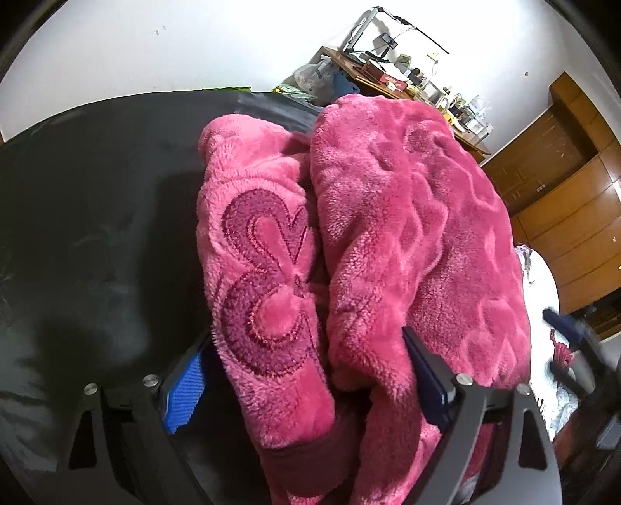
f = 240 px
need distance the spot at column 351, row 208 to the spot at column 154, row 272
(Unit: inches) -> Close to 5.7 in.
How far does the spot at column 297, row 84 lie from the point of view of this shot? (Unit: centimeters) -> It's 118.0 cm away.
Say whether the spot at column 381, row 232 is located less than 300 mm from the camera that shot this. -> Yes
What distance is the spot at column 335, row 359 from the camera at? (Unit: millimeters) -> Depth: 91 mm.
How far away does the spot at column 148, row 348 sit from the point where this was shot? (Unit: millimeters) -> That's 132 mm.
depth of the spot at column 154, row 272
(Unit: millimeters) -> 153 mm.
